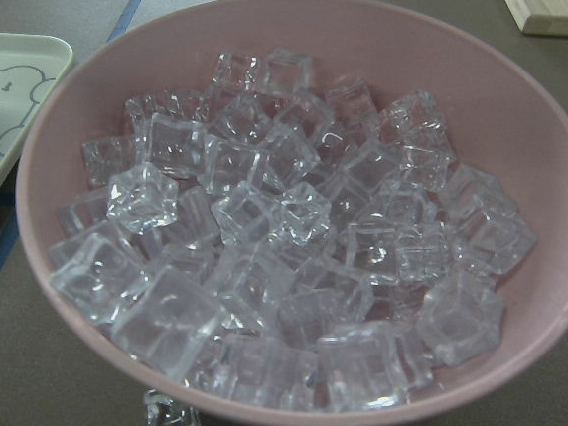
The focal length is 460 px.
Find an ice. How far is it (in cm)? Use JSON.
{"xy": [143, 195], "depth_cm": 17.0}
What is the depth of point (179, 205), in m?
0.180
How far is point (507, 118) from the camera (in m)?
0.202
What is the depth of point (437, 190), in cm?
21.2
